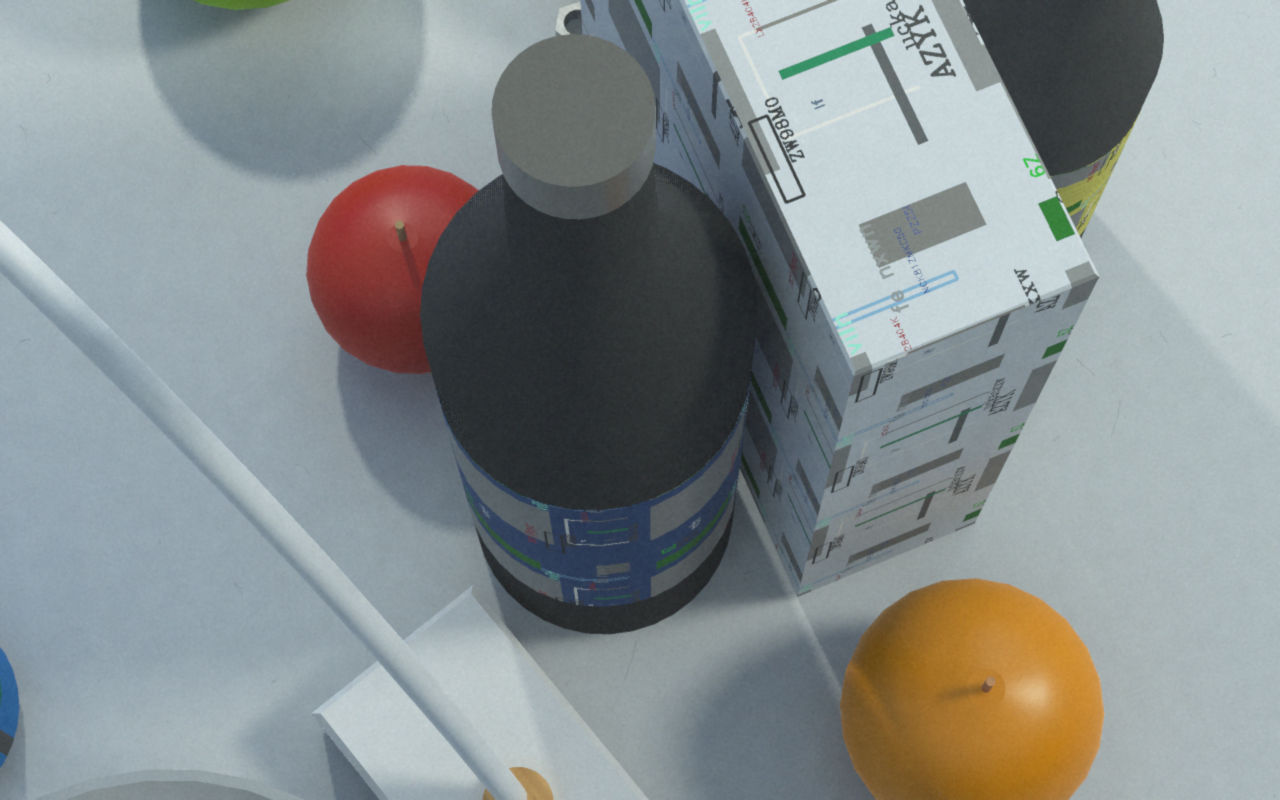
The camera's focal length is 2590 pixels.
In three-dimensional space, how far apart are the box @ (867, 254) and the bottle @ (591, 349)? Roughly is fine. 62 mm.
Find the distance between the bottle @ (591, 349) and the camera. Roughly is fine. 540 mm.
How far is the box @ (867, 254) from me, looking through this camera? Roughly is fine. 547 mm.
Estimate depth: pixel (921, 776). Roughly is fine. 683 mm.
